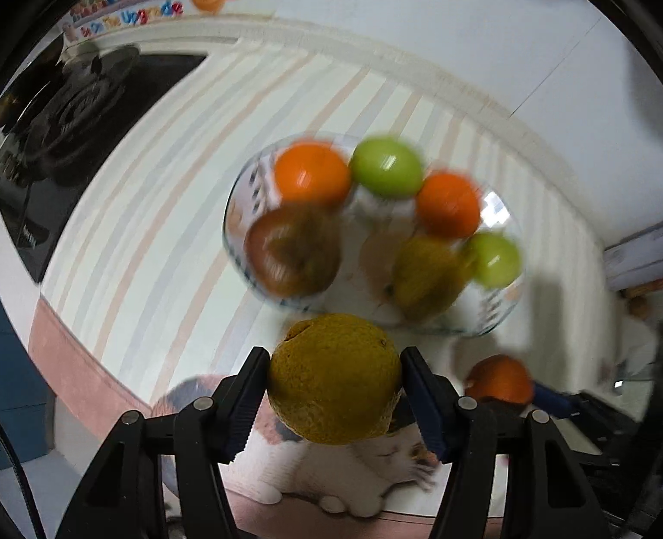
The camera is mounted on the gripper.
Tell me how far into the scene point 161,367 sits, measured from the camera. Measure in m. 0.182 meters
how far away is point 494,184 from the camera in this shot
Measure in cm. 27.1 centimeters
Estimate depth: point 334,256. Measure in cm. 16.1 centimeters
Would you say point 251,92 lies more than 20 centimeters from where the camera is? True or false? true
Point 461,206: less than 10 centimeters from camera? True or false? false
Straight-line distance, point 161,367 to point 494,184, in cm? 40.5 centimeters
